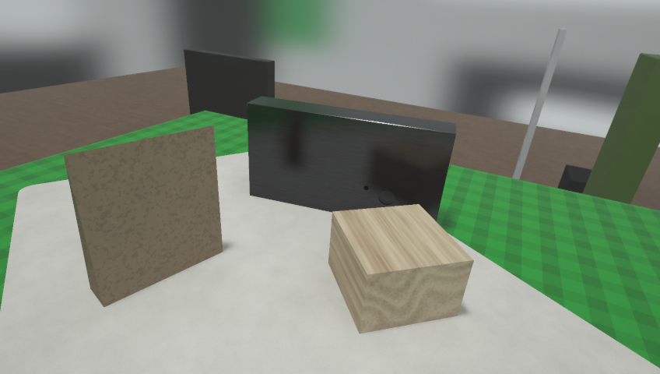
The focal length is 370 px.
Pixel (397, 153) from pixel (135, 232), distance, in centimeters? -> about 23.0cm
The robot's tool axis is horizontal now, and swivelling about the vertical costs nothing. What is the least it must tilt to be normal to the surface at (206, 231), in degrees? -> about 0°
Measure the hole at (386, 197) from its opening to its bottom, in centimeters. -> about 0.3cm
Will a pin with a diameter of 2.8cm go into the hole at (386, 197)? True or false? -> false
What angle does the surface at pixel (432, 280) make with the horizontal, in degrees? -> about 90°
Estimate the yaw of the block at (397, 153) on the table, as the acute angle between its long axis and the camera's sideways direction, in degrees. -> about 16°
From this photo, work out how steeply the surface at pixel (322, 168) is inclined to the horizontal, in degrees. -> about 90°
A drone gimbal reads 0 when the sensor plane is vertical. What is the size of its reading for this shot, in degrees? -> about 26°
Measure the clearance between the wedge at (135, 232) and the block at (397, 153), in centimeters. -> about 9.2cm
